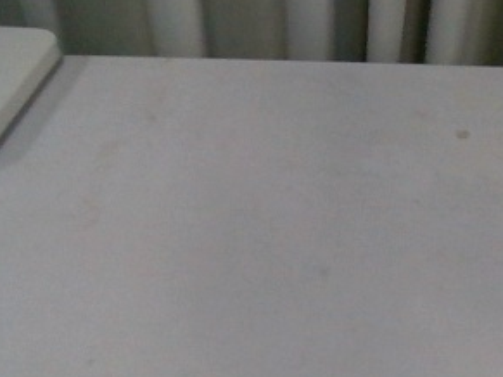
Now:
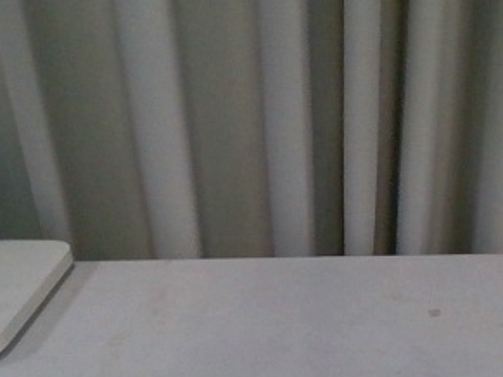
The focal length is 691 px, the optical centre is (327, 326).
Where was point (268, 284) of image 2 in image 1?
[279, 91]
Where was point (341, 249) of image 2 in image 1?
[363, 53]
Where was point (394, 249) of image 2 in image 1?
[423, 56]
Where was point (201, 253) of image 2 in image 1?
[205, 50]
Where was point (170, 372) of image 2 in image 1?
[167, 190]
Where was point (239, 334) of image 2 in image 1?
[244, 149]
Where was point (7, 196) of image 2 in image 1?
out of view
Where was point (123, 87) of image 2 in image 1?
out of view
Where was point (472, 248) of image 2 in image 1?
out of view
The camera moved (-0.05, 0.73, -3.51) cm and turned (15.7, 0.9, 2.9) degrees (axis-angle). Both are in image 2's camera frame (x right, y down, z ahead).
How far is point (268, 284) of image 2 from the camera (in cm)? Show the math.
Same point in image 1: (279, 91)
Lens distortion: small
Corrected for the turn = (279, 91) rotated by (-15.7, -0.9, -2.9) degrees = (264, 291)
Disparity in y = 291 - 284 = 7 px, too small to triangulate
Depth by eye ≈ 54.8 cm
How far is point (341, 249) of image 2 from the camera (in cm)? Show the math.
Same point in image 1: (363, 53)
Lens distortion: small
Corrected for the turn = (363, 53) rotated by (-15.7, -0.9, -2.9) degrees = (342, 254)
Disparity in y = 254 - 249 = 5 px, too small to triangulate
Depth by eye ≈ 64.1 cm
